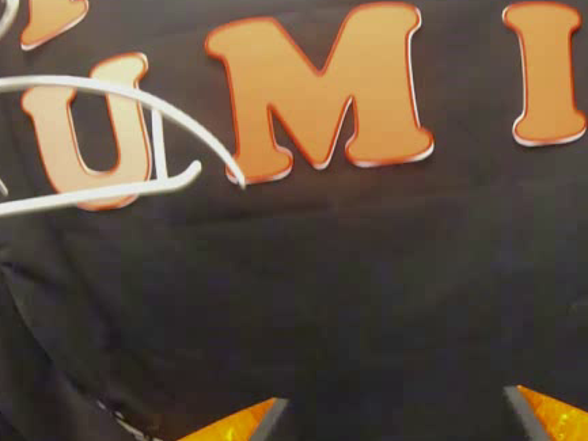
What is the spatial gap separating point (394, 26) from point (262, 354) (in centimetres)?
76.8

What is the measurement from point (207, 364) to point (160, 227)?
0.368 meters

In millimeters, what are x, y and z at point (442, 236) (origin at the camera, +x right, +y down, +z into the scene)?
(261, 34, 737)

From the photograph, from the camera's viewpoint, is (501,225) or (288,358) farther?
(288,358)

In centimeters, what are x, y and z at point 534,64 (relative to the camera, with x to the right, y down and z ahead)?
(40.4, -31.4, 62.6)

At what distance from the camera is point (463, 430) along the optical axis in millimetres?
909

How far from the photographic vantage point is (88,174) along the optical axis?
76.4 centimetres

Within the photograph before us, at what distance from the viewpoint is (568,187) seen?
0.669 m

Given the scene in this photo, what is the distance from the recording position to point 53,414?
0.829 metres

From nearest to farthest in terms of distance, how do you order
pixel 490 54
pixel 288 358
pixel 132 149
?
pixel 490 54 → pixel 132 149 → pixel 288 358

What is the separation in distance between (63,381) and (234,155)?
0.794 meters

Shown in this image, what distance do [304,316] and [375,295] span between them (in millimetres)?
149

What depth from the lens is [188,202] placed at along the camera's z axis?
2.565ft

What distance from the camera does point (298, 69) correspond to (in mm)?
683

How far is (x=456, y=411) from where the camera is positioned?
887 mm

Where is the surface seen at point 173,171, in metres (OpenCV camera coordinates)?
(-0.221, -0.097, 0.762)

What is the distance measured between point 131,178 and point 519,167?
69.7cm

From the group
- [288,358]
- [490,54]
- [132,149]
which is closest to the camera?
[490,54]

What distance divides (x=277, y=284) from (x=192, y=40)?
1.731ft

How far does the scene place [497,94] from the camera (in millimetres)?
653

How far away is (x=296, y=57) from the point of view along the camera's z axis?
0.678 meters

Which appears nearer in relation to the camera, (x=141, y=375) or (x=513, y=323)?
(x=513, y=323)

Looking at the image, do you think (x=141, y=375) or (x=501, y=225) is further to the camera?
(x=141, y=375)
